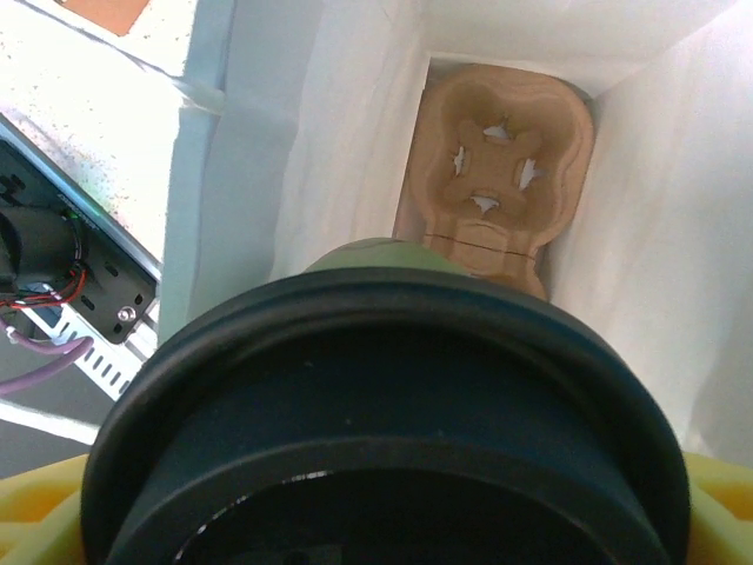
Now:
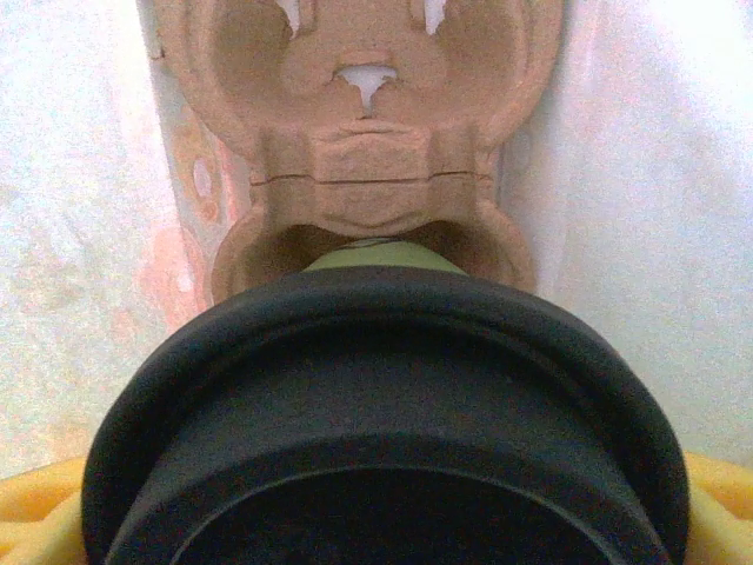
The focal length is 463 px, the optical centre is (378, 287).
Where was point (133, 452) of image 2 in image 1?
on the gripper
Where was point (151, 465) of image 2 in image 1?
on the gripper
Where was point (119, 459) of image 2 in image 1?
on the gripper
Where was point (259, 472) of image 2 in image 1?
on the gripper
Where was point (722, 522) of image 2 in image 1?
on the gripper
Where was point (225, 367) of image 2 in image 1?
on the gripper
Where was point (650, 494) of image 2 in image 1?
on the gripper
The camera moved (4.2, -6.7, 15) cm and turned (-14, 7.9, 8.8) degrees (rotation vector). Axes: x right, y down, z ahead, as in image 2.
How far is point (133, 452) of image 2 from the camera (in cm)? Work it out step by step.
In image 1: it moves with the camera, so can't triangulate
Depth by eye ≈ 6.6 cm
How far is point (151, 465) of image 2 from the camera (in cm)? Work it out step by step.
In image 1: it moves with the camera, so can't triangulate
Depth by eye ≈ 6.8 cm
